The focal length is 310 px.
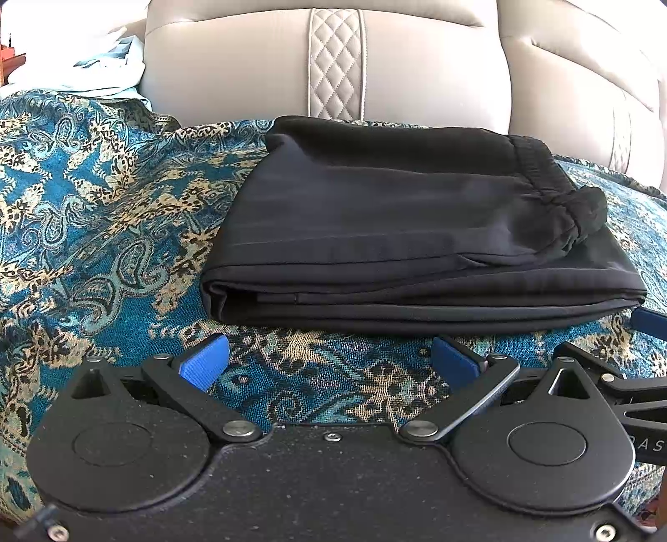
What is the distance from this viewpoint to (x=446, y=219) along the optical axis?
0.191 metres

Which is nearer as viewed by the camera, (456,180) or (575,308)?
(575,308)

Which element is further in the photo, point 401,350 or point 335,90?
point 335,90

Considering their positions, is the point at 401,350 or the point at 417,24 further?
the point at 417,24

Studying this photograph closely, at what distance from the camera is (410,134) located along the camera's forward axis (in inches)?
10.42

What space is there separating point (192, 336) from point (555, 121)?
67.3 centimetres

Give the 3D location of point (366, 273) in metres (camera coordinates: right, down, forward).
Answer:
(0.017, 0.005, 0.156)

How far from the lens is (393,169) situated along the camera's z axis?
25.8 cm

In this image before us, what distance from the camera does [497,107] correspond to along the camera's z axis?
45.1cm

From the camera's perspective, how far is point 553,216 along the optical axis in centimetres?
18.4

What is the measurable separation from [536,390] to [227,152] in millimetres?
401

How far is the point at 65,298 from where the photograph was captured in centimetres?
16.8

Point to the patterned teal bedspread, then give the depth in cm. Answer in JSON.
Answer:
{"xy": [95, 216], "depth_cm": 26.7}

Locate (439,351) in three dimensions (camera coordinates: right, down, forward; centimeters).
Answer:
(4.7, 3.8, 12.7)

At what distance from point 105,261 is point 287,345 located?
0.168 m

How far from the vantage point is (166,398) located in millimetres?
70

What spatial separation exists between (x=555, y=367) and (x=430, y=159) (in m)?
0.227

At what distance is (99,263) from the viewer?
0.645ft
